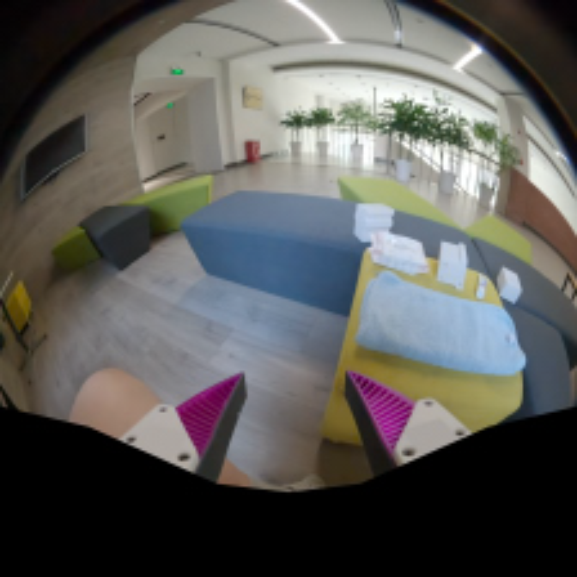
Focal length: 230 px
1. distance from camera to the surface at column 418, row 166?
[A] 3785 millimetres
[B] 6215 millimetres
[A] 3785 millimetres
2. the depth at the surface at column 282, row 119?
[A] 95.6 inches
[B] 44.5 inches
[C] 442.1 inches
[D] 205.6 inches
[D] 205.6 inches
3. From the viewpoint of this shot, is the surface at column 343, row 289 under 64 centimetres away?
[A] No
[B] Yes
[A] No
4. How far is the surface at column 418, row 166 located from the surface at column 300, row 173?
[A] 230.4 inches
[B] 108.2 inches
[B] 108.2 inches
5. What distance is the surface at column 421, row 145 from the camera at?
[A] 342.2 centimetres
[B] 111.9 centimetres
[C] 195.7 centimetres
[A] 342.2 centimetres
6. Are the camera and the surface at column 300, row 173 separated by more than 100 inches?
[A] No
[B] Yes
[B] Yes
